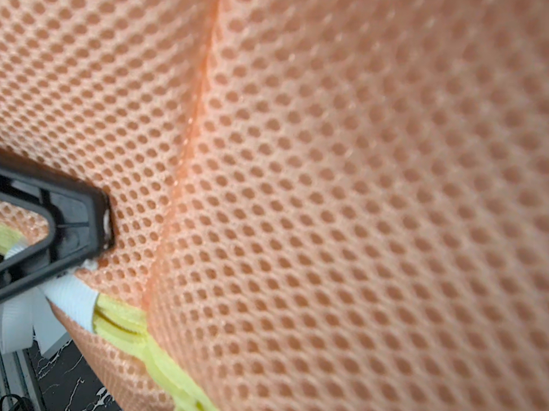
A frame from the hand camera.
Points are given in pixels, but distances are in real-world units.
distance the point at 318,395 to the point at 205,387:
1 in.
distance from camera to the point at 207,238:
3 in.
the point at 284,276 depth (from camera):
3 in.
